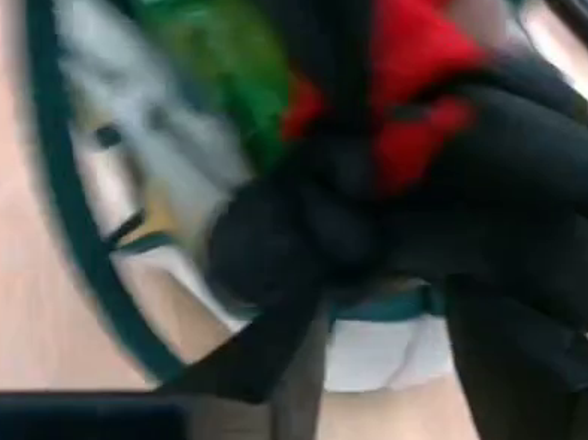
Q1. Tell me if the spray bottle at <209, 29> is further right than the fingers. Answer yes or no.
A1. no

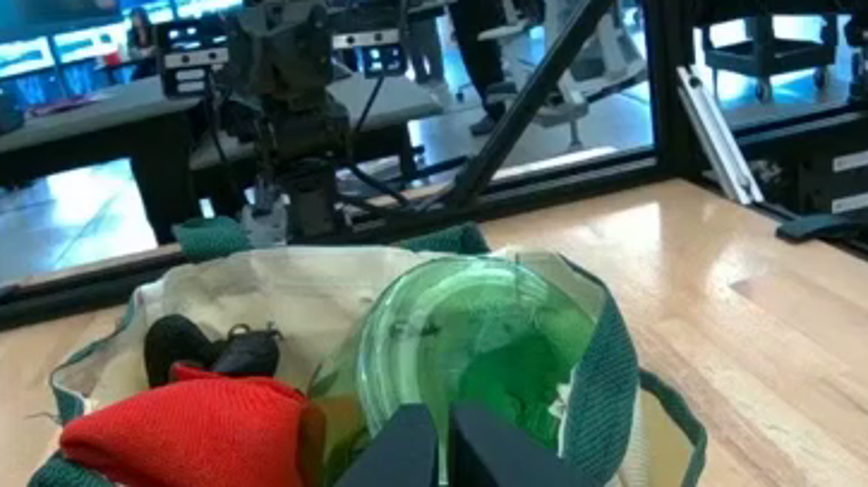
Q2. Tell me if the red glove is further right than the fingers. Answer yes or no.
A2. no

